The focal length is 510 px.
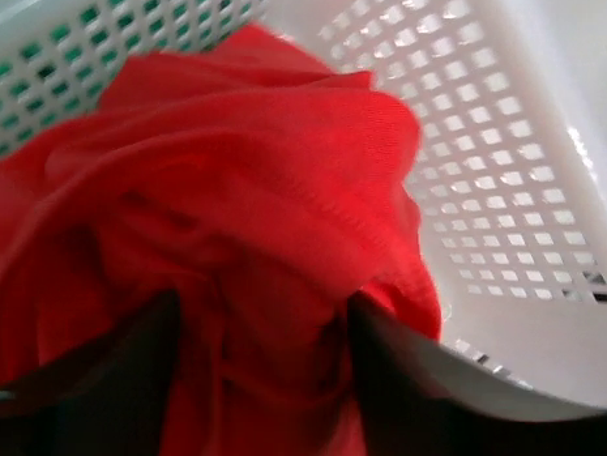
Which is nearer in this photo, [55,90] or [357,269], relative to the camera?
[357,269]

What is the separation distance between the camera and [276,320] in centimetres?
12.6

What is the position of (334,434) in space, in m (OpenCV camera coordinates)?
(0.008, 0.053, 0.132)

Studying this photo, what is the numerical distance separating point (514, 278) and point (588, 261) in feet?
0.14

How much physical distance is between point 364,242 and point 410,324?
0.110 feet

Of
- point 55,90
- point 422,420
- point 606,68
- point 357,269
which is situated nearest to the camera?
point 422,420

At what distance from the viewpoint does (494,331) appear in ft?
0.91

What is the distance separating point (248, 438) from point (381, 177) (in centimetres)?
7.7

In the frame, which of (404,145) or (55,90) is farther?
(55,90)

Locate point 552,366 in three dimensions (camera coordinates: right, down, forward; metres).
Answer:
(0.119, 0.066, 0.250)

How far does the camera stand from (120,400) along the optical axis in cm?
8.9

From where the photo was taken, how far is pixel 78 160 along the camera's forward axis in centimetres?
13.6

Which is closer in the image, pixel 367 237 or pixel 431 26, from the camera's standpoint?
pixel 367 237

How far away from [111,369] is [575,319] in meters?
0.22

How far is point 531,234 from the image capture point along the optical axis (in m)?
0.23

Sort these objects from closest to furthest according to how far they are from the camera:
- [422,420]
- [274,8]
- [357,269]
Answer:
[422,420] < [357,269] < [274,8]

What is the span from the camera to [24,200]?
0.14 metres

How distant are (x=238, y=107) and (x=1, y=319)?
8.5 centimetres

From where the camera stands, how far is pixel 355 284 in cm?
12.6

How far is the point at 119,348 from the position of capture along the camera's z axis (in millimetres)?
95

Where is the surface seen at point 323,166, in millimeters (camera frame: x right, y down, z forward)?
(5, -15, 125)

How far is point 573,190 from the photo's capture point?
205 millimetres

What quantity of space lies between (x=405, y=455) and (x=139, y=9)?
154 mm
